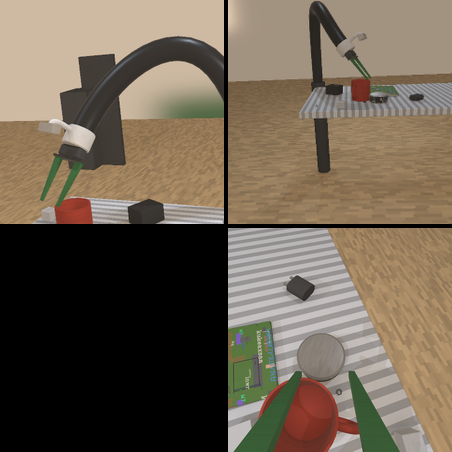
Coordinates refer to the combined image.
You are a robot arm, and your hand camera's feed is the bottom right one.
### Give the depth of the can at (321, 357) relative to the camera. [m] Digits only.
0.241

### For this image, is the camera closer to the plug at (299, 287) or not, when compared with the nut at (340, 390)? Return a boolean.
False

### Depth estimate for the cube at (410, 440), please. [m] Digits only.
0.214

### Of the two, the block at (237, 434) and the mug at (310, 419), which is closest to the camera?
block

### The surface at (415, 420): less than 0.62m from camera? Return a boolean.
True

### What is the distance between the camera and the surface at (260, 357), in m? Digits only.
0.254

